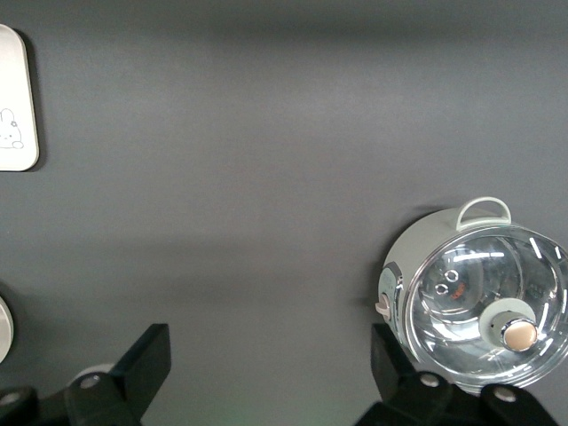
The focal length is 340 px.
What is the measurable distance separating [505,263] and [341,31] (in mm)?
430

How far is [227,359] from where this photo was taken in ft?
2.05

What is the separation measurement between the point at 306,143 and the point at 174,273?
317 mm

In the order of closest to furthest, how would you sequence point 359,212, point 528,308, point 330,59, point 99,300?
point 528,308
point 330,59
point 359,212
point 99,300

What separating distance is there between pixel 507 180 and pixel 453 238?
0.20 meters

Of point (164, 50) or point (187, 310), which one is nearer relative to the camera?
point (164, 50)

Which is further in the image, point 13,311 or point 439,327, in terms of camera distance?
point 13,311

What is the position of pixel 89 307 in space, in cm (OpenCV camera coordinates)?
(-35.3, 16.7, 61.1)

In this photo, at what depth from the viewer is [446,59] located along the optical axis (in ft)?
1.71

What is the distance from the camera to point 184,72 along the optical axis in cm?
53.2

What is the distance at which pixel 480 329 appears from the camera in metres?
0.43

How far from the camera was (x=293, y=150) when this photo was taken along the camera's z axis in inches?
21.72

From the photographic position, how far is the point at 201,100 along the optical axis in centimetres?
54.0

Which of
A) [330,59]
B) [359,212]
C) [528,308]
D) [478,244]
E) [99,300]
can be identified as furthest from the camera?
[99,300]

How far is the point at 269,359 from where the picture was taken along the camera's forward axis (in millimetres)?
623

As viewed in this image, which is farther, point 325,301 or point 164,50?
point 325,301

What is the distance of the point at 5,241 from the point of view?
23.22 inches

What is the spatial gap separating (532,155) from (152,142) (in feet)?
2.01

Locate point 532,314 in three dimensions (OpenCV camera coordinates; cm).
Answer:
(30.7, 12.5, 42.4)

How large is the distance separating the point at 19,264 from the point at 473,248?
74.5 cm

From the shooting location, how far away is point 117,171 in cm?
56.4

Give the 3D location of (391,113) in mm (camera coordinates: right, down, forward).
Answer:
(166, -159, 538)

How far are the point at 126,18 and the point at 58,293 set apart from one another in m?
0.48
